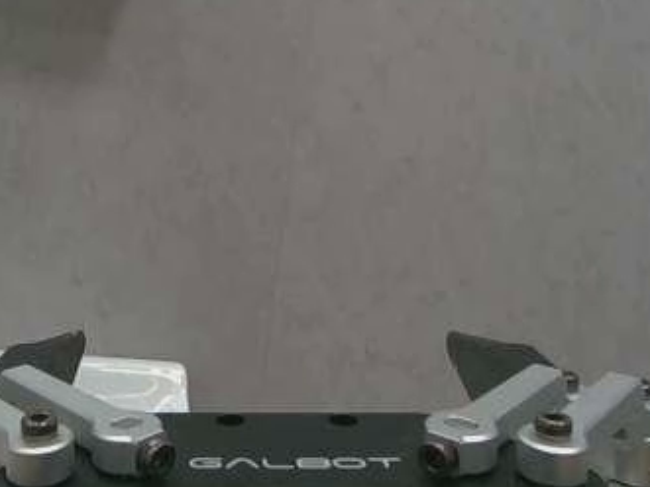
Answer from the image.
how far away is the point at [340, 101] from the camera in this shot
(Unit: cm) 73.7 cm
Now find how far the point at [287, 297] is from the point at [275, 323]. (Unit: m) 0.027 m
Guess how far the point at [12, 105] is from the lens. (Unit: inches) 24.9 in
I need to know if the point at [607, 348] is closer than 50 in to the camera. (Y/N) Y
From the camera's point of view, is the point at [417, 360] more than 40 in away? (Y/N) N
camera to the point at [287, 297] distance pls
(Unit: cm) 74.8 cm
